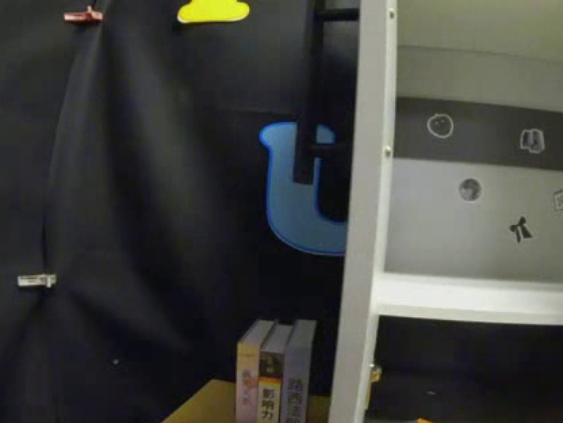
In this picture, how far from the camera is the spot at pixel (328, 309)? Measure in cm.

85.7cm

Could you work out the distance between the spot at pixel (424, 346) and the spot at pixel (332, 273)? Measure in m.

0.263m

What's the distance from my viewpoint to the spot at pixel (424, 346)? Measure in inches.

26.2in

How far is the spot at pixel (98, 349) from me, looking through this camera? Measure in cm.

84.4cm

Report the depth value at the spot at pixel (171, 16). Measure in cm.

96.0cm

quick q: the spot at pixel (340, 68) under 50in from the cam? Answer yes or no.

Yes

